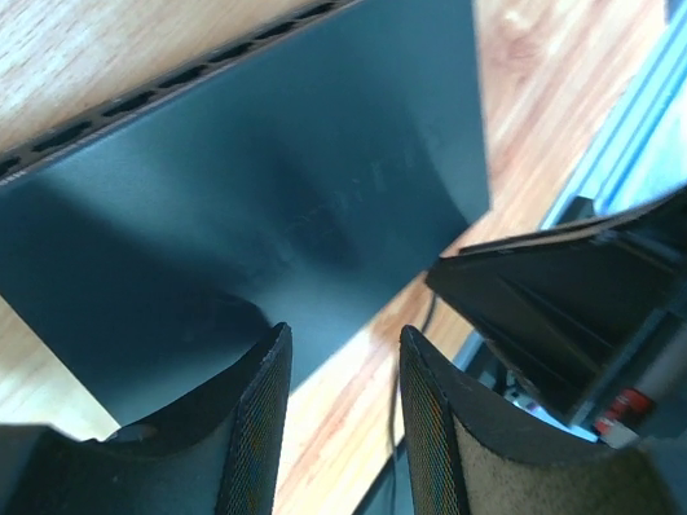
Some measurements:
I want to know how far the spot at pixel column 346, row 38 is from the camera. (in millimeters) about 134 mm
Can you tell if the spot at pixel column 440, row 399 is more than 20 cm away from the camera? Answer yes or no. no
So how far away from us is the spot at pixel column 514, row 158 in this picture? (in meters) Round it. about 0.26 m
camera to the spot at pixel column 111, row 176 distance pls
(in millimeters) about 105 mm
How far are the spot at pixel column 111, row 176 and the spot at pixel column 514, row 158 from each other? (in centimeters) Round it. about 21 cm
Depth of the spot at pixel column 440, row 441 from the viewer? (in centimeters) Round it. about 8 cm
